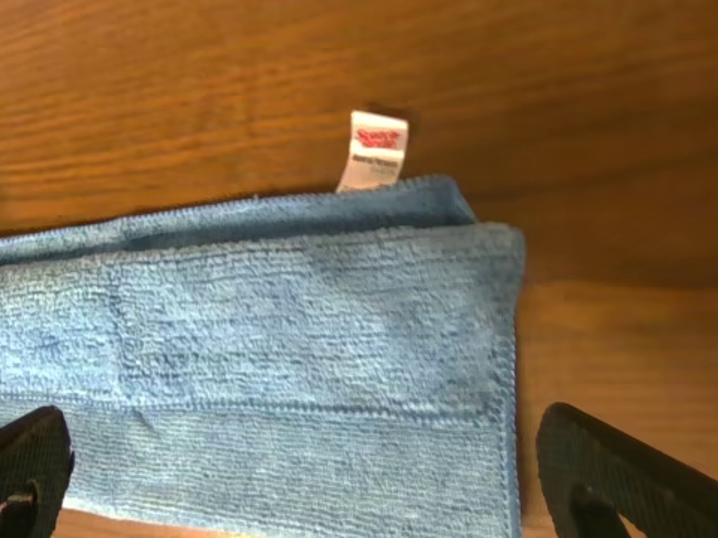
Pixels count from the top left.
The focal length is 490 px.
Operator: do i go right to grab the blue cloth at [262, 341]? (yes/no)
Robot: No.
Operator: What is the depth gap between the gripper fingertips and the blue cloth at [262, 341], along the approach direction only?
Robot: 2.9 inches.
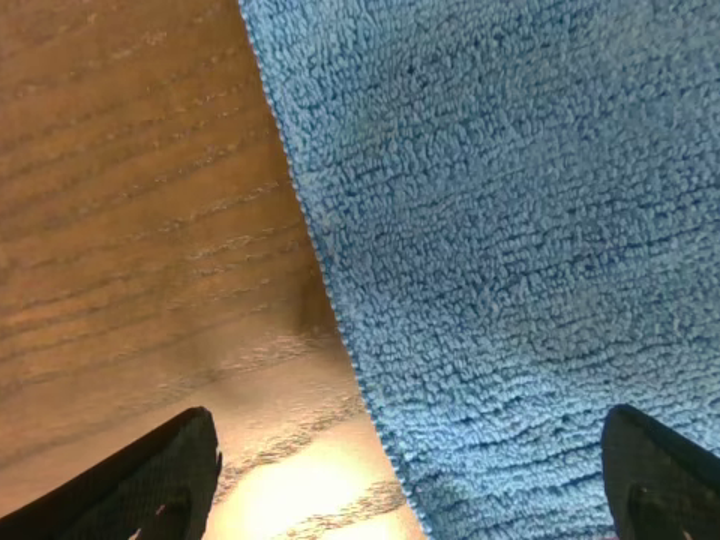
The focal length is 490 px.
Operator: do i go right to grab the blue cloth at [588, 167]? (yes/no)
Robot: Yes.
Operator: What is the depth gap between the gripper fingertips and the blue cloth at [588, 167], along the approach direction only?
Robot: 1.5 inches.
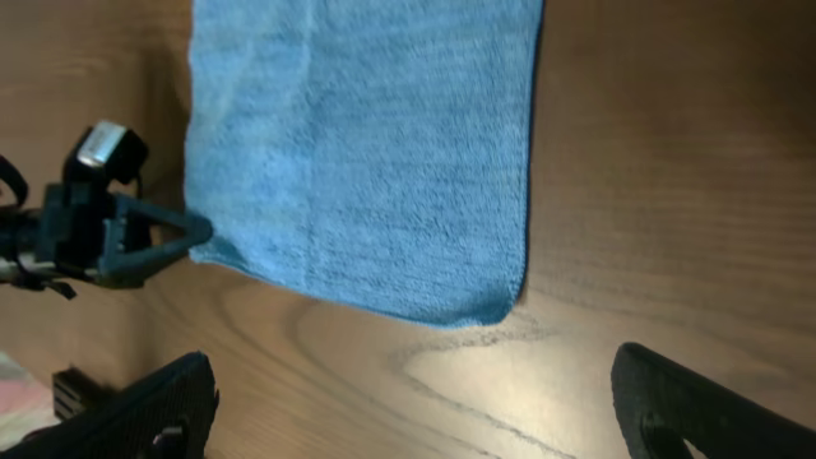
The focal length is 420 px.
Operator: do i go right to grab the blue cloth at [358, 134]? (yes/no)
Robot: No.
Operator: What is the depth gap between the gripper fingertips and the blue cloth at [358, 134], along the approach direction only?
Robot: 7.4 inches.
